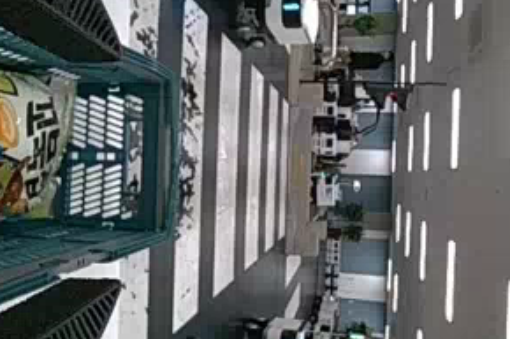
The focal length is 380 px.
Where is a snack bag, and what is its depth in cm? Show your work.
Location: (7, 115)
Opposite edges: (9, 72), (11, 216)
Size in pixels = √((11 − 9)² + (216 − 72)²) = 144 px
Real size ≈ 14.6 cm
Depth = focal length × real size ÷ size in pixels = 380 × 14.6 ÷ 144 = 38.5 cm
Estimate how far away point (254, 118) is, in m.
4.247
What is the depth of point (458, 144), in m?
5.776
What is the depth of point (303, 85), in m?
6.601
